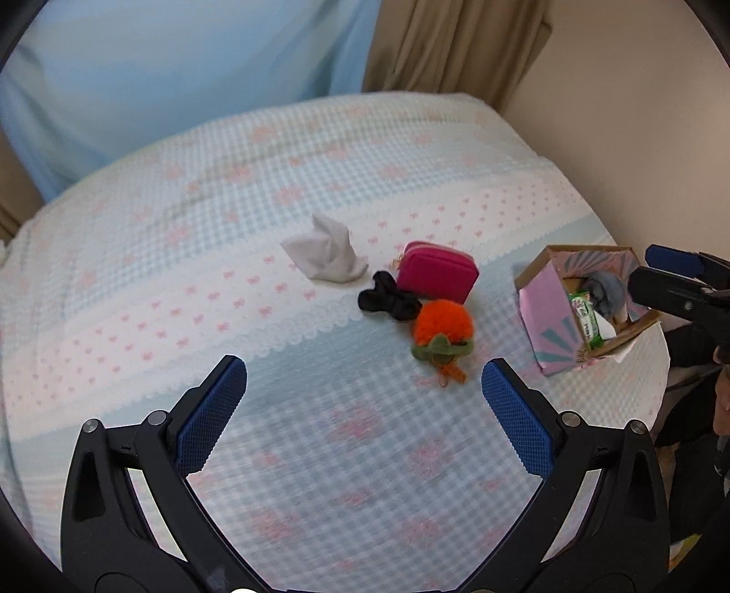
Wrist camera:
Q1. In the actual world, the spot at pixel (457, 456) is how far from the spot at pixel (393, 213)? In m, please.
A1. It's about 0.402 m.

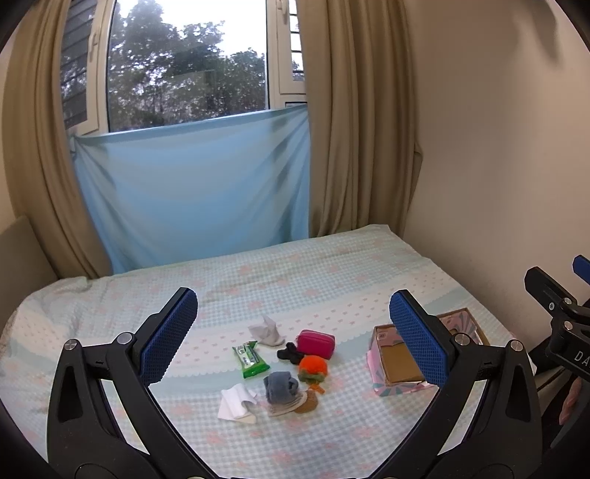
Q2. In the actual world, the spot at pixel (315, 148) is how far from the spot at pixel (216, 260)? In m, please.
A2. It's about 0.655 m.

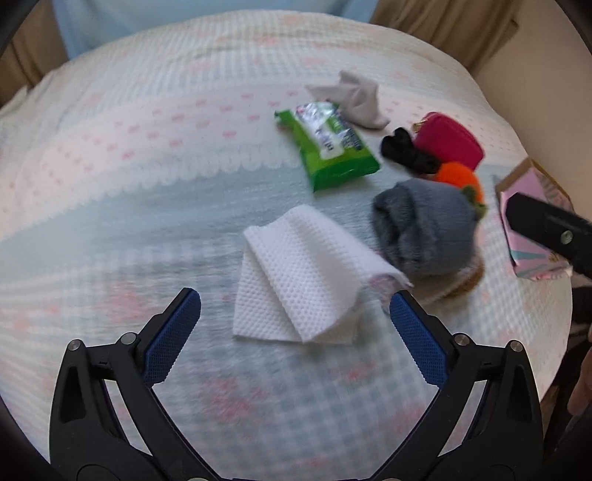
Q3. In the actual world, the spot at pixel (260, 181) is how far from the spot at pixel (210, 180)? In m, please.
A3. It's about 0.051 m.

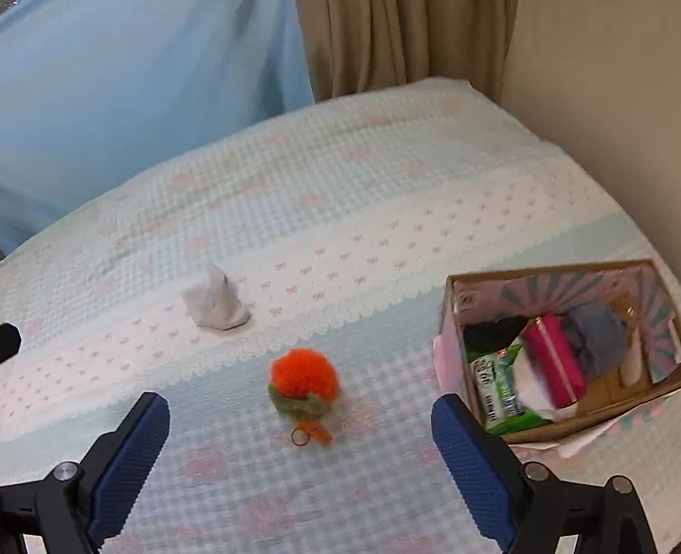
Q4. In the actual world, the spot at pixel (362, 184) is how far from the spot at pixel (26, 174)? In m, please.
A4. It's about 0.955 m.

